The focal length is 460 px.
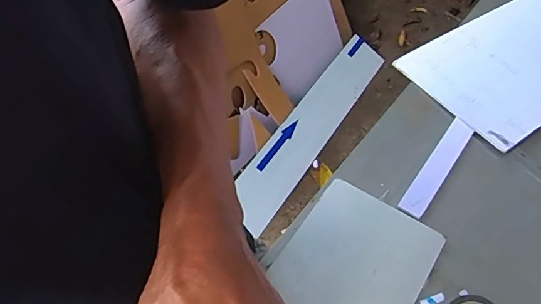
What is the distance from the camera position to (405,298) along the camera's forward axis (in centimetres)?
44.8

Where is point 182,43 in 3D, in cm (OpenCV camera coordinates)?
(-6.3, -7.9, 33.5)

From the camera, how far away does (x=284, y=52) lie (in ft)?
5.247

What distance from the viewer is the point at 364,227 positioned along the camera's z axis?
494 millimetres

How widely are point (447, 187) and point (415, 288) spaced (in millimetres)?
132

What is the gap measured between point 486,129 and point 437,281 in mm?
214

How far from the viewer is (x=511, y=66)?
2.073 ft

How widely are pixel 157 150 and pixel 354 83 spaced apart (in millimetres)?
1435

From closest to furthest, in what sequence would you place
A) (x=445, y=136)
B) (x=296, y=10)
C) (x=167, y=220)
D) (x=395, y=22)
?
(x=167, y=220) < (x=445, y=136) < (x=296, y=10) < (x=395, y=22)

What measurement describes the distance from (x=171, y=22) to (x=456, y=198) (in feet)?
1.194

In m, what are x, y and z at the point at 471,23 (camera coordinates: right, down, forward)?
(0.314, -0.201, 0.688)

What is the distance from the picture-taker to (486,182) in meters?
0.526

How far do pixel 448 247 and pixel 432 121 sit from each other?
180 mm

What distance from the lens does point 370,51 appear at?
1.701m

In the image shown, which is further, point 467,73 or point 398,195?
point 467,73

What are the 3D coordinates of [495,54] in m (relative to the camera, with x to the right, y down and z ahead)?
(0.330, -0.143, 0.646)

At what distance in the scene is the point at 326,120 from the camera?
155.1 cm

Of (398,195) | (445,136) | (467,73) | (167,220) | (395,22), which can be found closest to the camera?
(167,220)

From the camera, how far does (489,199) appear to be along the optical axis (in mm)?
509

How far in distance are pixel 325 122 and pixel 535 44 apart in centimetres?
92.3

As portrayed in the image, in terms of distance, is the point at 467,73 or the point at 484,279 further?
the point at 467,73

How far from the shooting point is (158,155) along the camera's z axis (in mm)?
283
